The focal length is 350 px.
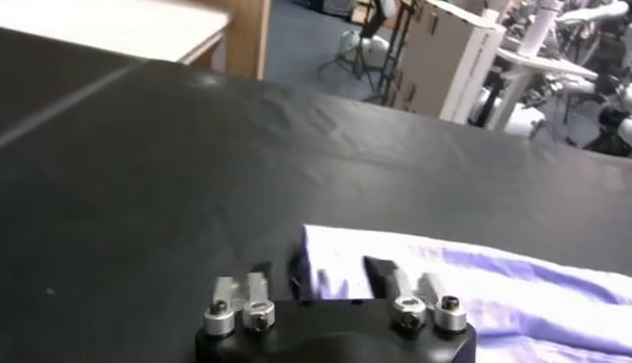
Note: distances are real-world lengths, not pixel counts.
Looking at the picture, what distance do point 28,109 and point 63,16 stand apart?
0.446m

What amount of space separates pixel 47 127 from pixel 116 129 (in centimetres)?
6.8

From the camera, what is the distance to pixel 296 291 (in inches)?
10.53

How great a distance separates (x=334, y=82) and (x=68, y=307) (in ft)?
10.137

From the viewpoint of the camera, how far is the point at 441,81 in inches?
53.26

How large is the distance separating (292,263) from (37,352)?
17.0 cm

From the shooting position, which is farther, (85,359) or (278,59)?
(278,59)

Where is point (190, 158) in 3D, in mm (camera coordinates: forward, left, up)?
(381, 138, 26)

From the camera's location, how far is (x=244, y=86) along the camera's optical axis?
570mm

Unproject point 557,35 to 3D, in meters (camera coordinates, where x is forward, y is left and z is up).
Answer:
(2.503, -1.721, 1.037)

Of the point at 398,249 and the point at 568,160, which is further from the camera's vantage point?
the point at 568,160

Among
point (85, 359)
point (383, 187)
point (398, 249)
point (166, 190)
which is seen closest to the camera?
point (85, 359)

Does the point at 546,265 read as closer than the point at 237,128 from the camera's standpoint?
Yes

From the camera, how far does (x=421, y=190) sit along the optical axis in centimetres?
42.1

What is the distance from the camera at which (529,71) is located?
138.6cm

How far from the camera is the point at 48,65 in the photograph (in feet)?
1.627

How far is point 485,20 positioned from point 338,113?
101.7 centimetres

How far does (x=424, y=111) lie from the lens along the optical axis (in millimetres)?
1488

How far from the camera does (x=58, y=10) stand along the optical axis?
73.2 centimetres

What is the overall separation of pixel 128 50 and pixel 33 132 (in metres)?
0.326

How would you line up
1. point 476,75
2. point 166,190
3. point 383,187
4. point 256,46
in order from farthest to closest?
point 476,75 > point 256,46 > point 383,187 > point 166,190

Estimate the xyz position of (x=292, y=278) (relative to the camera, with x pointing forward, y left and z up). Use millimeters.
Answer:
(275, 19, -76)

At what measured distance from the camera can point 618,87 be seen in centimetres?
144.1
